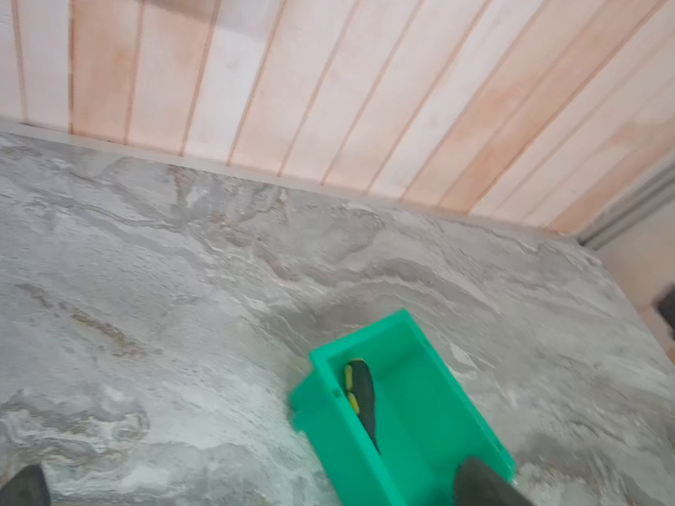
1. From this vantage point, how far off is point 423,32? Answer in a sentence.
Its depth is about 0.493 m.
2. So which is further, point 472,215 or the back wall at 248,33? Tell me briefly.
Point 472,215, by depth.
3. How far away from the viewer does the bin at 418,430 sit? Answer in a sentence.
It's about 0.411 m away.
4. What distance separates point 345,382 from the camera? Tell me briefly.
Approximately 0.403 m.
